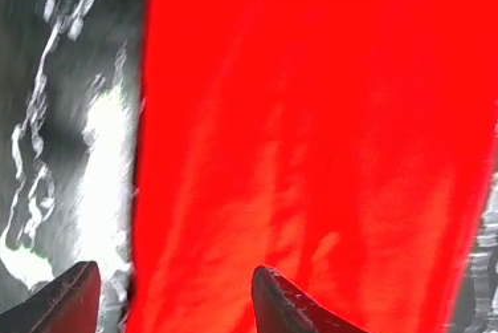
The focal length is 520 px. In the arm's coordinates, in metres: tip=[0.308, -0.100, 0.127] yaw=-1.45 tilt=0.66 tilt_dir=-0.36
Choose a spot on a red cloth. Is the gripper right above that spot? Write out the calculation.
Red cloth: at (331, 31)
Going straight down, the gripper lands at: (95, 181)
Error right in the picture ≈ 0.125 m
Error up in the picture ≈ 0.074 m
Picture right, in the arm's axes = (cos(yaw), sin(yaw)) = (cos(-1.45), sin(-1.45)) = (0.121, -0.993)
Picture up, in the arm's axes = (-sin(yaw), cos(yaw)) = (0.993, 0.121)
Move = error right * picture right + error up * picture up = 0.125 * (0.121, -0.993) + 0.074 * (0.993, 0.121) = (0.089, -0.115) m
Goal = tip + move = (0.308, -0.100) + (0.089, -0.115) = (0.397, -0.215) m
Distance to move = sqrt(0.089^2 + (-0.115)^2) = 0.145 m
Lined up (within 0.02 m)? 0.145 >= 0.02, so no
